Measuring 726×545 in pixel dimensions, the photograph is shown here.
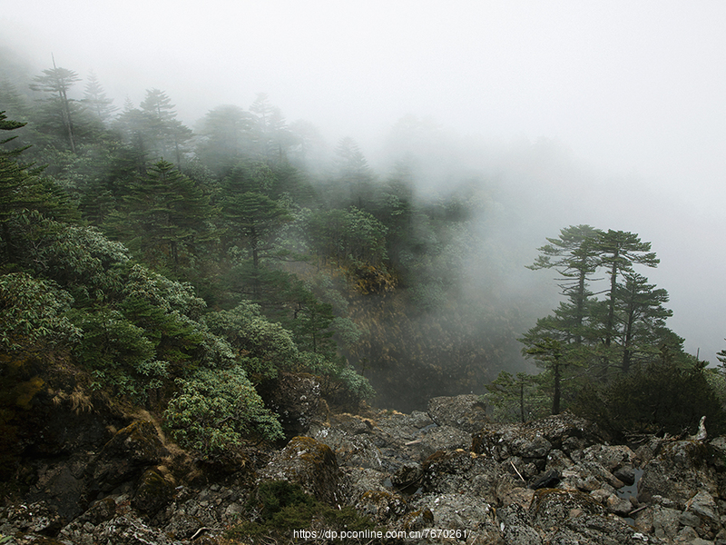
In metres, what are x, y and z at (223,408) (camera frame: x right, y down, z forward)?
(-3.94, 3.86, 10.40)

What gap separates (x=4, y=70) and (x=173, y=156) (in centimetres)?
1875

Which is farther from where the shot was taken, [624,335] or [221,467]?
[624,335]

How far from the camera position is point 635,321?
21.1 m

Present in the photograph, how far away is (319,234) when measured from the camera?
32.5 metres

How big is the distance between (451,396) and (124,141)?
132 feet

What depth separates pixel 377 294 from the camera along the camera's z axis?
36.1 meters

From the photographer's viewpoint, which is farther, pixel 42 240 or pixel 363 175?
pixel 363 175

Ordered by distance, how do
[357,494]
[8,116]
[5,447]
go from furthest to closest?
1. [8,116]
2. [357,494]
3. [5,447]

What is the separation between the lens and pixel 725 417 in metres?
11.7

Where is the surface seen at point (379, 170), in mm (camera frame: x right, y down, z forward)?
(2357, -13677, 47938)

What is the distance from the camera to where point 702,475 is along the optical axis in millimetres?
10055

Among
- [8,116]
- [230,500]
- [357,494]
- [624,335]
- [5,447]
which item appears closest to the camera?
[5,447]

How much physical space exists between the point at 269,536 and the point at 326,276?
2546 centimetres

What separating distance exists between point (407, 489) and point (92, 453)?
10.1 meters

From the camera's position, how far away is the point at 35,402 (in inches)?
323

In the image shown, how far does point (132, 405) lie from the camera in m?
10.1

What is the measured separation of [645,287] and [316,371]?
62.2 feet

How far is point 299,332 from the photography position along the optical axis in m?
20.5

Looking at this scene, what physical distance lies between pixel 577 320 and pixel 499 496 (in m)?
15.7

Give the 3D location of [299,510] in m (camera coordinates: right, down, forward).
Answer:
(-1.36, 5.12, 7.79)

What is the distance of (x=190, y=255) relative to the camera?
84.5 feet

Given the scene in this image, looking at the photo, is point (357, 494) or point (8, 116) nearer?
point (357, 494)
